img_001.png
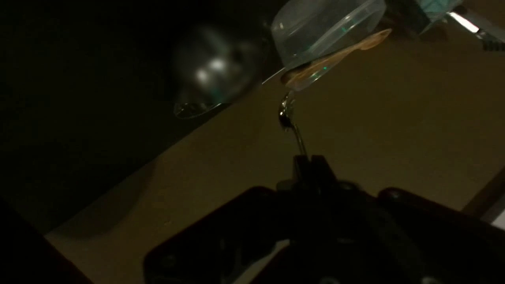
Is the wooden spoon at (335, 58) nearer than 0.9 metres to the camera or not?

yep

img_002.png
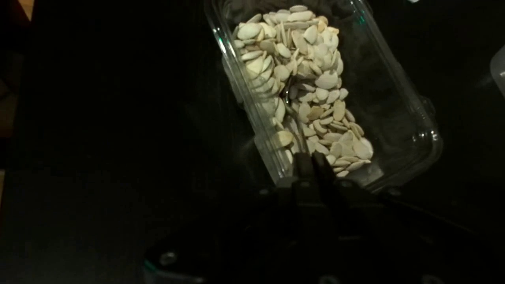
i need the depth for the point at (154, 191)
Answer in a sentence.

I'd say 0.213 metres.

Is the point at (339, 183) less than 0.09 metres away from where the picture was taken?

nope

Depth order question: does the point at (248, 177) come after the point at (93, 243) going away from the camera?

yep

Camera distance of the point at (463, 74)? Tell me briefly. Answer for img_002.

Maybe 0.379 metres.

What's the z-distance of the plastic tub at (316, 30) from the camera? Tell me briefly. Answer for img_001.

0.351 metres.

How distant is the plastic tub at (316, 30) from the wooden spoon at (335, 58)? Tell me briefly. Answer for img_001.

About 0.057 metres apart.

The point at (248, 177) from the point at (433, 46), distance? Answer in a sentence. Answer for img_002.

That's roughly 0.318 metres.

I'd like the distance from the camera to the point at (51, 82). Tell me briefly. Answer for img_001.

Close to 0.240 metres.

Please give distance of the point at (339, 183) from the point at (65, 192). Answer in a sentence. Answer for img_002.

I get 0.178 metres.

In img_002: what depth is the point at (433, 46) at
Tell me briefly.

0.379 metres.

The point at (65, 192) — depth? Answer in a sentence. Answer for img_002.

Its depth is about 0.195 metres.

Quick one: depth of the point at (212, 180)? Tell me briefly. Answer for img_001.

0.600 metres, roughly.

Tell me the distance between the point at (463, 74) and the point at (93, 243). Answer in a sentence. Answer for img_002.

My estimate is 0.450 metres.

